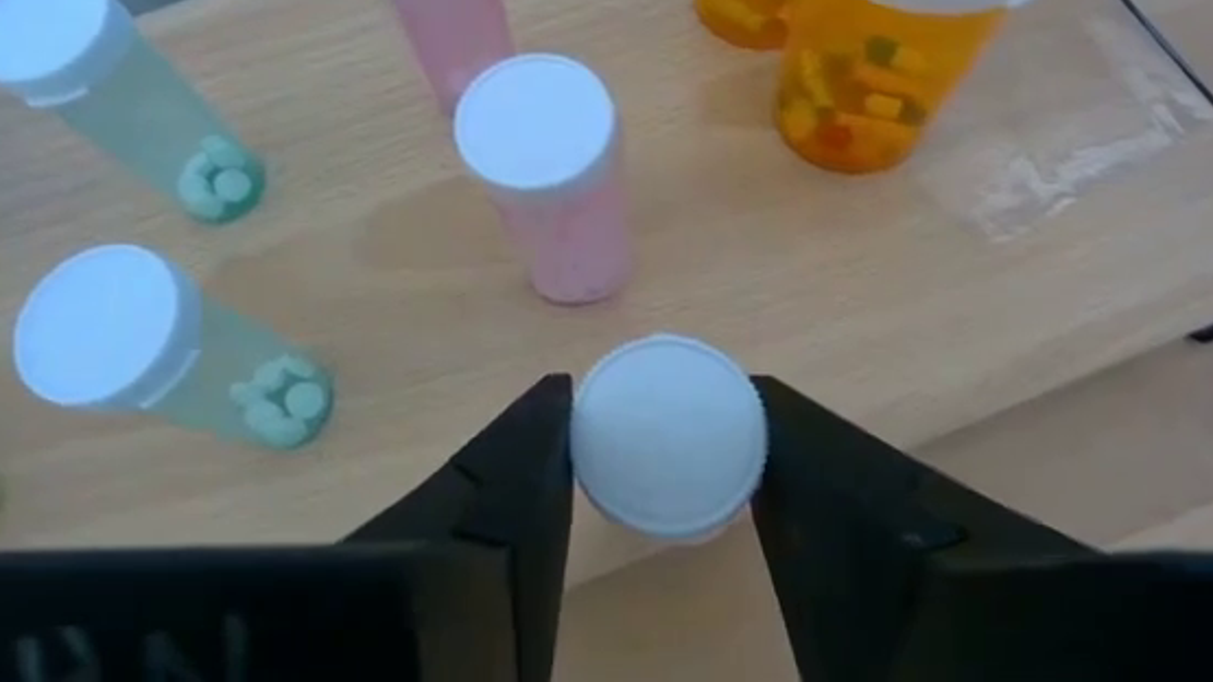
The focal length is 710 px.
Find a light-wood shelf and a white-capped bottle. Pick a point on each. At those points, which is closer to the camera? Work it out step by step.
Light-wood shelf: at (1026, 224), depth: about 17.0 cm
White-capped bottle: at (669, 438), depth: about 9.5 cm
Comparison: 9.5 < 17.0
Closer to the camera: white-capped bottle
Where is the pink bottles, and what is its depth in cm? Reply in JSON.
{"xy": [543, 173], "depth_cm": 11.4}
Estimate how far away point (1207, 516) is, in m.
0.186
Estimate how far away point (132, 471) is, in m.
0.165
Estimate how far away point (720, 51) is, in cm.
19.4
